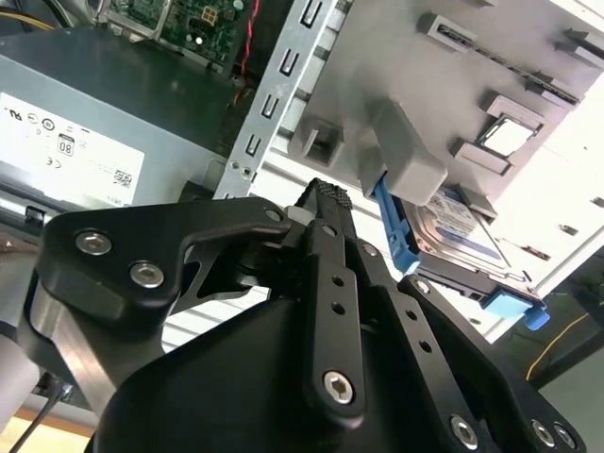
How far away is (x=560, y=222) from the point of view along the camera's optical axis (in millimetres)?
405

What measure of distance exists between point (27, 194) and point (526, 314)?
339mm

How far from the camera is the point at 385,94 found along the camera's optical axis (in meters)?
0.34

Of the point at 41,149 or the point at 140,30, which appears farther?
the point at 140,30

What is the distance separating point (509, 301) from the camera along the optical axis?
25.5cm

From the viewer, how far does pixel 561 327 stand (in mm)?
1615

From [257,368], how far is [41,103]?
0.20 metres

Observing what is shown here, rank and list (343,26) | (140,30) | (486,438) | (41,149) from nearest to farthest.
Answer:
(486,438), (41,149), (140,30), (343,26)

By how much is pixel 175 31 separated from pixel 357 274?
10.93 inches

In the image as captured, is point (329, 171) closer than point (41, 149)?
No

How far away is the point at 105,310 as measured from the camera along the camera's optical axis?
0.220ft

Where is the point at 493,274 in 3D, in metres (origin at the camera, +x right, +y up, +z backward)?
(0.132, -0.034, -0.256)

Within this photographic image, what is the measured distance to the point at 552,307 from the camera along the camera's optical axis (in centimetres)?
154.9

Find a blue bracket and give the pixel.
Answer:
(396, 237)

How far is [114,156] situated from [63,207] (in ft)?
0.18

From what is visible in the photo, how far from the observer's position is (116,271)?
6.9 cm

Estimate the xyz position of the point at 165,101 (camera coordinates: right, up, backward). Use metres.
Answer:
(-0.083, 0.076, -0.231)

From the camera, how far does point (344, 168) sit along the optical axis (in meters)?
0.38
